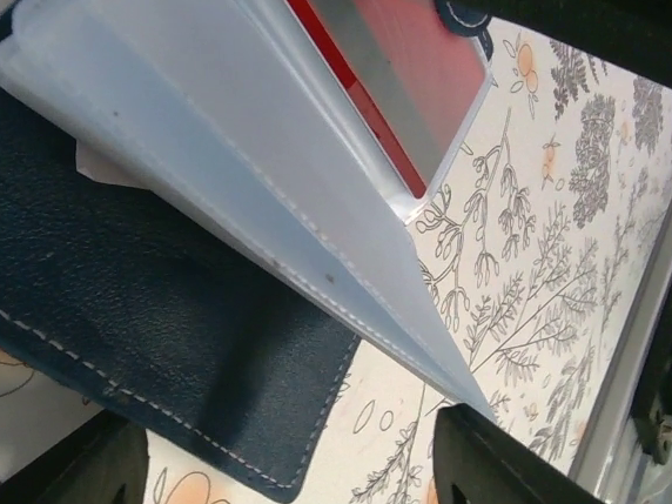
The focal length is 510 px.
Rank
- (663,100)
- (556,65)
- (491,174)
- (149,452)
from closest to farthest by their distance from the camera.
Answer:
(149,452), (491,174), (556,65), (663,100)

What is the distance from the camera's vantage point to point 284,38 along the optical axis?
102 mm

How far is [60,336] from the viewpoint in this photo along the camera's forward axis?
0.256ft

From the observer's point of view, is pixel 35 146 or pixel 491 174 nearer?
pixel 35 146

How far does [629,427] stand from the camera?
331 millimetres

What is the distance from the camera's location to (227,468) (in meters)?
0.10

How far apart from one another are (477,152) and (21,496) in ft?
0.55

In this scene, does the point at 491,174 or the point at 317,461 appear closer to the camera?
the point at 317,461

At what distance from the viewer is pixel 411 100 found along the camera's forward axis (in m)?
0.13

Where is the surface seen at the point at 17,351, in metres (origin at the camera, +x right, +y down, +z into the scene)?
(-0.049, 0.015, 0.074)

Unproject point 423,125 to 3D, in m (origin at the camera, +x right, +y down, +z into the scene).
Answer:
(0.023, -0.034, 0.138)

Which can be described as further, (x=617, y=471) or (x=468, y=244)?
(x=617, y=471)

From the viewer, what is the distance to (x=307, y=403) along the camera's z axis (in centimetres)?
12.1

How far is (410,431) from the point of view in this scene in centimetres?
16.9

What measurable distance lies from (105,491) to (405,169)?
98 mm

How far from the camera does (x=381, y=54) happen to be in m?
0.12

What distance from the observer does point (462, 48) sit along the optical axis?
5.98 inches

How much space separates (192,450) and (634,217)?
0.31 meters

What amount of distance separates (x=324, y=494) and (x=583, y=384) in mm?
192

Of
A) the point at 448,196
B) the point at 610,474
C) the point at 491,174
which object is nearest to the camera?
the point at 448,196

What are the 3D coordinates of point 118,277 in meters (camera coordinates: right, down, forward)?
(-0.038, 0.005, 0.086)

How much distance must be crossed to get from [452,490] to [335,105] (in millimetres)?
82
